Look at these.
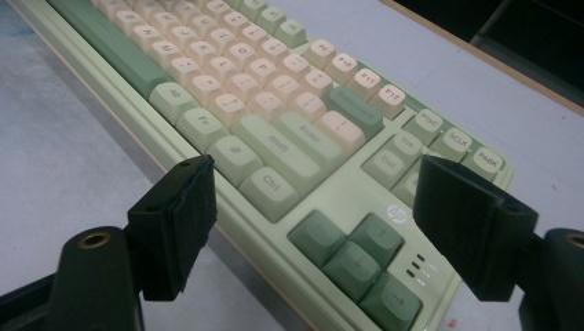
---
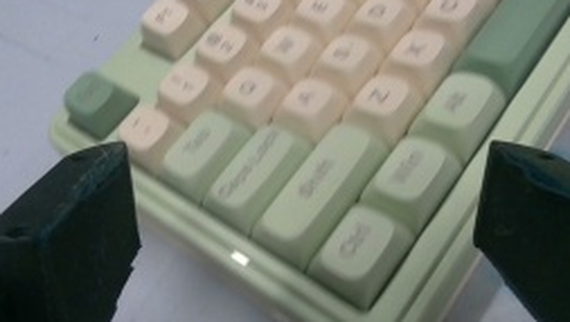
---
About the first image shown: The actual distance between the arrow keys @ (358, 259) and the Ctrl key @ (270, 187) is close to 5 cm.
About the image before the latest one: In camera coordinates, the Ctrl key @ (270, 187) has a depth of 13 cm.
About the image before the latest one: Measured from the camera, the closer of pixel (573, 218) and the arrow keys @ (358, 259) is the arrow keys @ (358, 259).
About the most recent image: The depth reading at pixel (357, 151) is 13 cm.
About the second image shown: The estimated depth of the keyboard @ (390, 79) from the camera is 14 cm.
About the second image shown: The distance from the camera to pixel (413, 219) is 12 cm.
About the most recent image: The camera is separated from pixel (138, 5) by 25 cm.
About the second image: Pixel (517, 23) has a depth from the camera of 14 cm.
